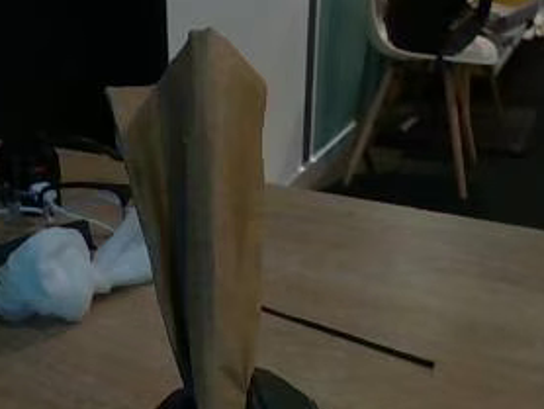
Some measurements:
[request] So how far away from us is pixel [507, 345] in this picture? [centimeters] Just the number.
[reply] 37.3
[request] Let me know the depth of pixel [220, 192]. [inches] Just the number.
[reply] 4.2
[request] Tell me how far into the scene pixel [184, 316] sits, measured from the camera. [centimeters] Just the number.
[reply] 10.1
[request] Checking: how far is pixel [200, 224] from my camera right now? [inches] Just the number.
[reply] 4.1
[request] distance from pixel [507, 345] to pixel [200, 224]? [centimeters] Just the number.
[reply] 29.9
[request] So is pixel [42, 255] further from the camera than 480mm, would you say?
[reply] no
